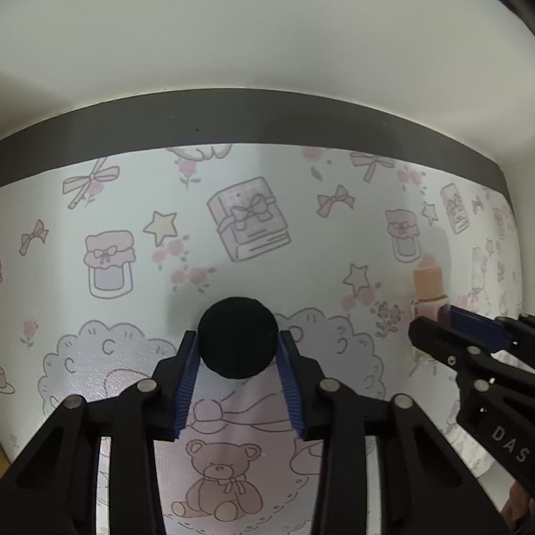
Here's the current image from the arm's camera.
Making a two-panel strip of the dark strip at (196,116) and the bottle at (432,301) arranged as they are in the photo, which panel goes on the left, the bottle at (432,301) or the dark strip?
The dark strip.
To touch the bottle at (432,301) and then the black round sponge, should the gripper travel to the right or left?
Left.
